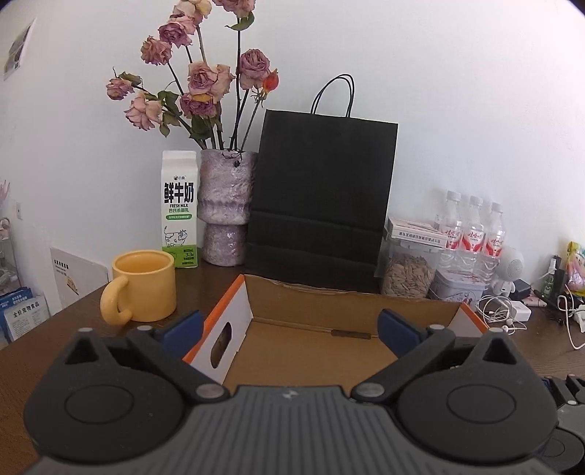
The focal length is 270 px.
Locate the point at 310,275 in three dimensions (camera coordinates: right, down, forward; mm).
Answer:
(39, 60, 524)

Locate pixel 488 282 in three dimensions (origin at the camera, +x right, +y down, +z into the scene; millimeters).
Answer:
(472, 92, 523)

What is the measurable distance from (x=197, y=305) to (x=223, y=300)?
0.142 metres

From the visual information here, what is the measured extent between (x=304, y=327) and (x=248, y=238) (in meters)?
0.232

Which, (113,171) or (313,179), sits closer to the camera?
(313,179)

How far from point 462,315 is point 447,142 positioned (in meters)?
0.391

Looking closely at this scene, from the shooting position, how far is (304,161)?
0.484 metres

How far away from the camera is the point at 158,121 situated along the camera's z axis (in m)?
0.432

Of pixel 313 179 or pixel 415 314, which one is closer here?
pixel 415 314

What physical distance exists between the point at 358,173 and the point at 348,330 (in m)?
0.268

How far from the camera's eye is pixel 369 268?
497 mm

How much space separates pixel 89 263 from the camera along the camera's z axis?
0.804m

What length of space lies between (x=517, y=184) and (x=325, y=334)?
59.1 centimetres

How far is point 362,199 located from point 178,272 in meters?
0.378

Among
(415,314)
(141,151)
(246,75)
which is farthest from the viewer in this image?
(141,151)

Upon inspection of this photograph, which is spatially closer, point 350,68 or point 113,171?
point 350,68

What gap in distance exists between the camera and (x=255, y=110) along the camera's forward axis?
52.0 cm

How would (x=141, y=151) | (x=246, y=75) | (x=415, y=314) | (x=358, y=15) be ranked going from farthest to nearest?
(x=141, y=151), (x=358, y=15), (x=246, y=75), (x=415, y=314)

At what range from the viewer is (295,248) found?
0.521m

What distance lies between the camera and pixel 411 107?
1.662 feet

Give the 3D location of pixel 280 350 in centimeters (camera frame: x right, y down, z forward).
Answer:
(-1.3, 13.4, 32.5)

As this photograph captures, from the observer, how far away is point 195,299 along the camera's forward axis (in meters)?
0.420

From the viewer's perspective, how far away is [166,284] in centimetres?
34.5
